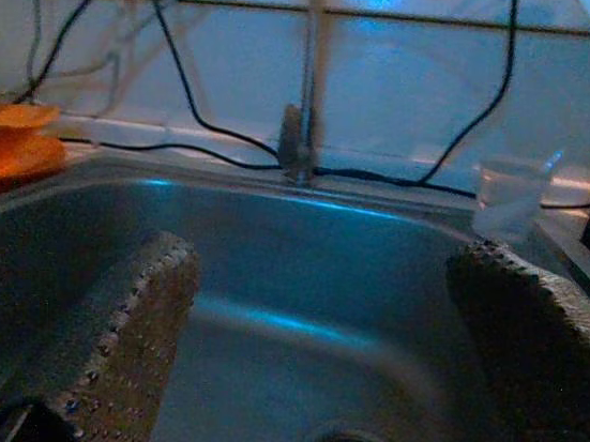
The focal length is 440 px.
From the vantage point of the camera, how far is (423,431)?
0.403 meters

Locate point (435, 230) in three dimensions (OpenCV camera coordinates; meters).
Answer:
(0.140, 0.009, 0.432)

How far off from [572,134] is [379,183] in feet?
0.707

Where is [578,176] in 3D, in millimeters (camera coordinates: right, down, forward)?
(321, -51, 484)

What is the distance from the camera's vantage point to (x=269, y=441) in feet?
1.294

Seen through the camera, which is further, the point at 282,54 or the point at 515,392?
the point at 282,54

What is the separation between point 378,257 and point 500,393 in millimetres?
380

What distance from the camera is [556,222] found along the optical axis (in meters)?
0.454

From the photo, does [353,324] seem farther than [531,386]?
Yes

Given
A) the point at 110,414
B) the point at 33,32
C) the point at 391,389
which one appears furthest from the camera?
the point at 33,32

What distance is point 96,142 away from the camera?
589 millimetres

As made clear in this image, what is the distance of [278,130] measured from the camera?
543 millimetres

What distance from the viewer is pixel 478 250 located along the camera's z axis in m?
0.091

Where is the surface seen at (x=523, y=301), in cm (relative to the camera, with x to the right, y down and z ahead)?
(4.0, 1.4, 7.7)

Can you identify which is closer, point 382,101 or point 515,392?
point 515,392

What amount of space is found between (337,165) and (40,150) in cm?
34.8

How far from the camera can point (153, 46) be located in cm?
52.8

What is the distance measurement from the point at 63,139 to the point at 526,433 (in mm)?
638

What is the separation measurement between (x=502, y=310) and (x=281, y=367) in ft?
1.347

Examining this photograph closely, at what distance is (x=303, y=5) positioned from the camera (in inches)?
18.76

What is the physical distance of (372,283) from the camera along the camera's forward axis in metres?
0.469

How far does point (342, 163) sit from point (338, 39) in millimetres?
147

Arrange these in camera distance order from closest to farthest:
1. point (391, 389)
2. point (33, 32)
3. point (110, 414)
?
point (110, 414)
point (391, 389)
point (33, 32)
